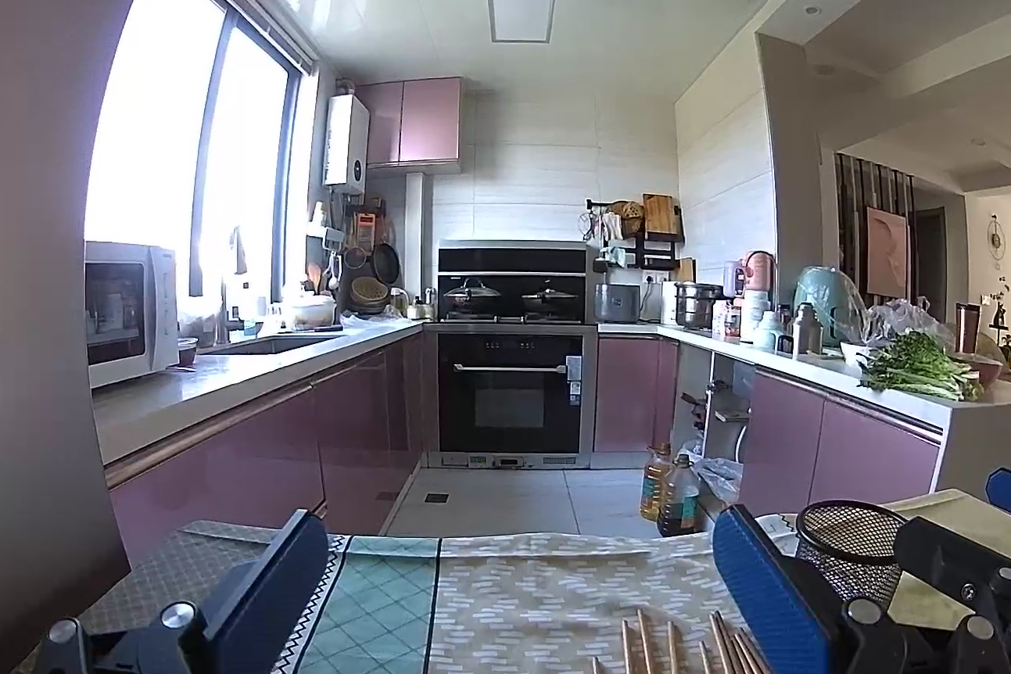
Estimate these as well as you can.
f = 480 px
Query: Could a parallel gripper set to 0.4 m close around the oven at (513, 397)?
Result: No
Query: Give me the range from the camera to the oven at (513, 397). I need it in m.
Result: Roughly 2.51 m
